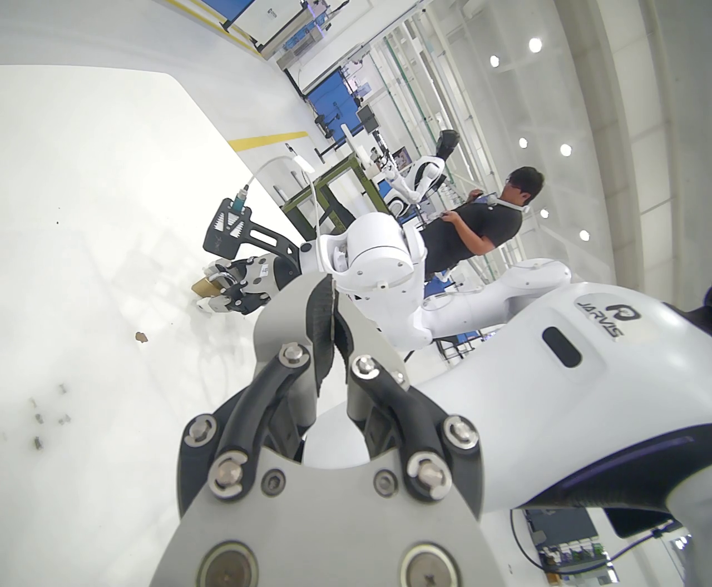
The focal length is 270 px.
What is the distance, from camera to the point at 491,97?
4468 millimetres

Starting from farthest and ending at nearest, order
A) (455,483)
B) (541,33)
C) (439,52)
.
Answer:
(439,52), (541,33), (455,483)

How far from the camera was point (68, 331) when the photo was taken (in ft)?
0.775

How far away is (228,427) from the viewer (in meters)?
0.069

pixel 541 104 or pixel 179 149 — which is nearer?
pixel 179 149

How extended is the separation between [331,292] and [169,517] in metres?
0.288

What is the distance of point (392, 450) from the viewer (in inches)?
2.58

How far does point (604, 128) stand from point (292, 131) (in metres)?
4.340

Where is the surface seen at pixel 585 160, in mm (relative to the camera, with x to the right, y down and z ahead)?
(3676, -2012, 3657)

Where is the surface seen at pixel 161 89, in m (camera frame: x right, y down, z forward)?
(-0.370, -0.437, 0.525)

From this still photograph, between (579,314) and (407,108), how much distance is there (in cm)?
619.8

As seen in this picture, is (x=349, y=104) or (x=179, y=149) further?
(x=349, y=104)

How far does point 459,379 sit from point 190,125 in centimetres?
74.2

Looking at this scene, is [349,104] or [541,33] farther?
[349,104]

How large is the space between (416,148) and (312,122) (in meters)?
2.198

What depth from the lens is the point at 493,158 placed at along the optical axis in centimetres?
505.8

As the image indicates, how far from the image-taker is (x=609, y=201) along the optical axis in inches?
145.73

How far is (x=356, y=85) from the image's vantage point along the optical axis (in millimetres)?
5132

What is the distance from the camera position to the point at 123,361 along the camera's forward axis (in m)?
0.269

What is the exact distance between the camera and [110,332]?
26.9cm

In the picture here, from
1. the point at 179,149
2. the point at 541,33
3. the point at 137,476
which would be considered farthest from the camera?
the point at 541,33

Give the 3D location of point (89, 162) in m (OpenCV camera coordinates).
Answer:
(-0.325, -0.177, 0.326)

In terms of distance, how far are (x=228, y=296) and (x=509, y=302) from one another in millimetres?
520
